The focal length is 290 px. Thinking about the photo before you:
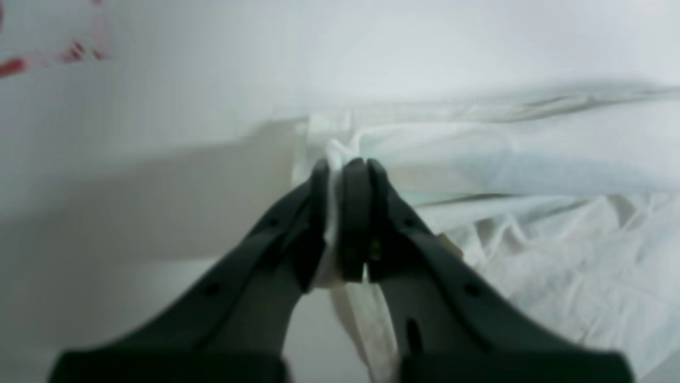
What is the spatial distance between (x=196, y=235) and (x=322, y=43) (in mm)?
126

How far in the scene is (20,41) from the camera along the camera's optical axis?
149mm

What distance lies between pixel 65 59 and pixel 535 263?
11.00 inches

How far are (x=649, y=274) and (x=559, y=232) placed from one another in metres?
0.065

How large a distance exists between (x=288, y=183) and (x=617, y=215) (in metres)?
0.193

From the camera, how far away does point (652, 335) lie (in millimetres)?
169

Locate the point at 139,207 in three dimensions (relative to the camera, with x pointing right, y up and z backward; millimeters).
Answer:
(-111, -7, -155)

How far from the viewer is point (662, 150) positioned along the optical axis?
16.8 centimetres

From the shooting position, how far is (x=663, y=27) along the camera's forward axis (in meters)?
0.178

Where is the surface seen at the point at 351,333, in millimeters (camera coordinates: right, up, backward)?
(3, -78, -162)

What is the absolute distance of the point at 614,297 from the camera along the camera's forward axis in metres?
0.167

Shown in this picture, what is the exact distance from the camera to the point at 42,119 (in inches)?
5.93

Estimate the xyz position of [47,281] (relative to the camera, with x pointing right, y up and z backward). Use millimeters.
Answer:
(-160, -47, -152)

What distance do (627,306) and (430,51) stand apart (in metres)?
0.190

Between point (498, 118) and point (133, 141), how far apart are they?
20.2 centimetres

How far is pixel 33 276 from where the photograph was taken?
0.151 metres

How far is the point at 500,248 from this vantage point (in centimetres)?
16.0

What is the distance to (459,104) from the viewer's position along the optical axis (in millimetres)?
165
